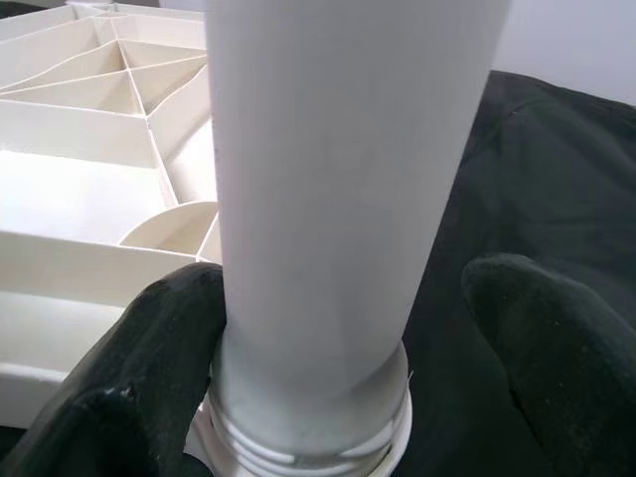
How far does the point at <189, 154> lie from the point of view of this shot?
257 mm.
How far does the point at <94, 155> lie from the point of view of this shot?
248 mm.
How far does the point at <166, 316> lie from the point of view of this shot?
69 mm.
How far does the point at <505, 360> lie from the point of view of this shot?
82 mm.
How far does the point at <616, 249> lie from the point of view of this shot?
218 mm.
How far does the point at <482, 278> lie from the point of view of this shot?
90 mm.
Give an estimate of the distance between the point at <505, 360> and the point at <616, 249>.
185 mm.
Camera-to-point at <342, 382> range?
73 mm.
